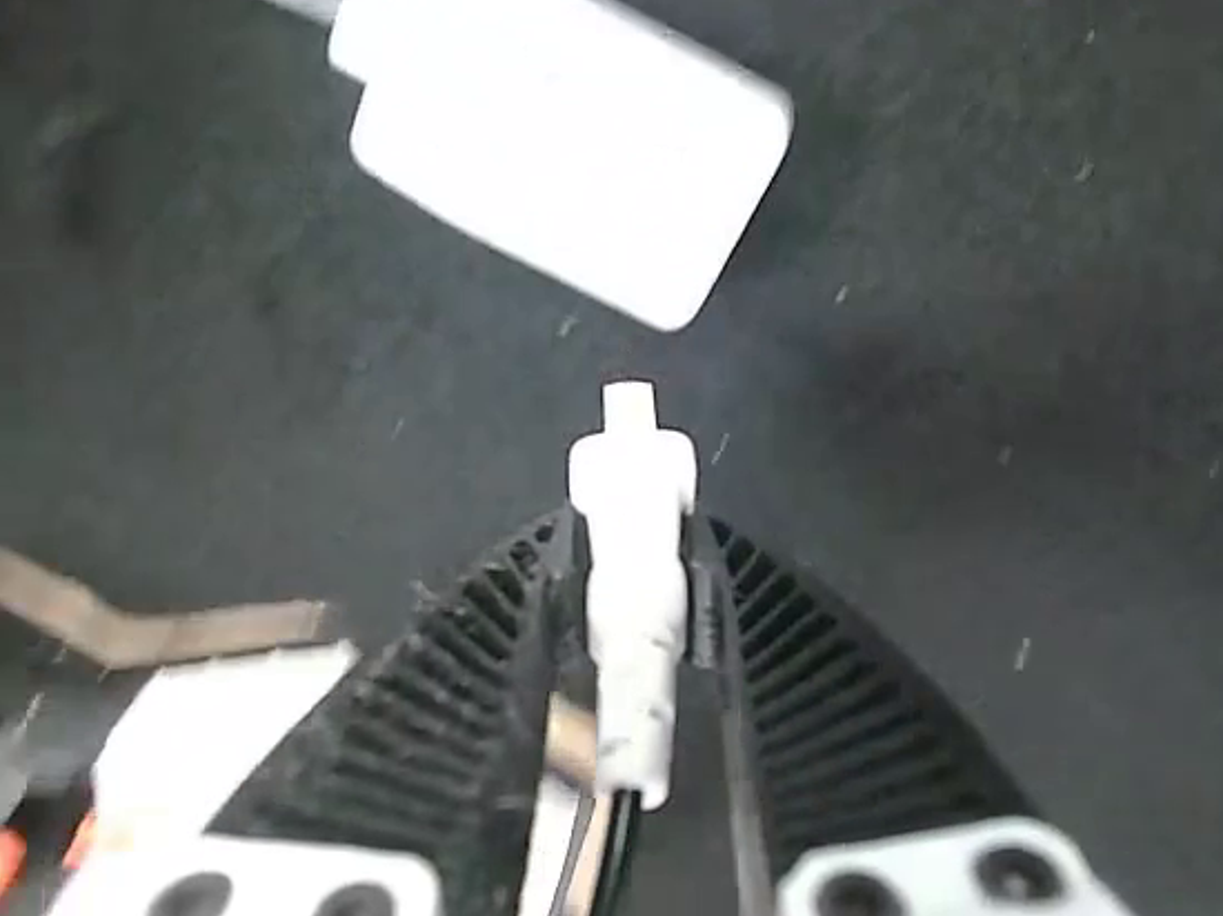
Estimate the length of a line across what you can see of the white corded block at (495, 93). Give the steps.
Real span: about 5.9 cm
Edges: (340, 12), (743, 224)
Span in the image = sqrt((743 - 340)^2 + (224 - 12)^2) = 455 px
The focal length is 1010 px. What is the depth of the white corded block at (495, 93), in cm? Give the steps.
Depth = focal length * real span / span in the image = 1010 * 5.9 / 455 = 13.1 cm
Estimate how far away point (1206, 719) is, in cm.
18.7
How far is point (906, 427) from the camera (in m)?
0.160
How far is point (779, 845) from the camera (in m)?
0.082
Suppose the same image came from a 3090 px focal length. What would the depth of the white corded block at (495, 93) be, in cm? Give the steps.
Depth = focal length * real span / span in the image = 3090 * 5.9 / 455 = 40.1 cm
